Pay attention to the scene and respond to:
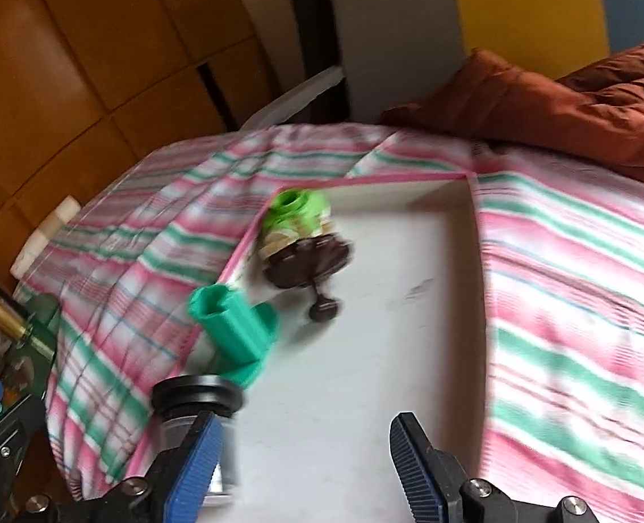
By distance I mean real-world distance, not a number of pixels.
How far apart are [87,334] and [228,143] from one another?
42.1cm

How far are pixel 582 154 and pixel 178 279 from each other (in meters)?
0.46

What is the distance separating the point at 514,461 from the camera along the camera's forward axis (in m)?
0.14

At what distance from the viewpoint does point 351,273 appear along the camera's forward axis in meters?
0.26

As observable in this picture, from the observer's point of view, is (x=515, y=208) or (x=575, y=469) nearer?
(x=575, y=469)

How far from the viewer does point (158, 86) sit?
0.97 m

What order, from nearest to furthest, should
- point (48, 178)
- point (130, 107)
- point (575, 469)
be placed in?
point (575, 469) < point (48, 178) < point (130, 107)

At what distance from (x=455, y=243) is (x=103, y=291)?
1.320 feet

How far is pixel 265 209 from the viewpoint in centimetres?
32.1

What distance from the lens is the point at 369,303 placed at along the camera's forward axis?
0.777 ft

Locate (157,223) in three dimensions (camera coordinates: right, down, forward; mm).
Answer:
(-236, -63, 466)

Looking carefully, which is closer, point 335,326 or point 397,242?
point 335,326

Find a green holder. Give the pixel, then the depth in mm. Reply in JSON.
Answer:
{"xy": [237, 329], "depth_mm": 202}

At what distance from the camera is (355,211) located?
1.047 ft

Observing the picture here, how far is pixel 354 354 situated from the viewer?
211 millimetres

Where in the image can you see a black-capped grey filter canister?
(196,410)

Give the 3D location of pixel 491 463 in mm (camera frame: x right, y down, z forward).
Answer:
(88, 97, 139)

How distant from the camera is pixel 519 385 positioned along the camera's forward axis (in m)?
0.17

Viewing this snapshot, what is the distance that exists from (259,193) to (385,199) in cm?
16.7
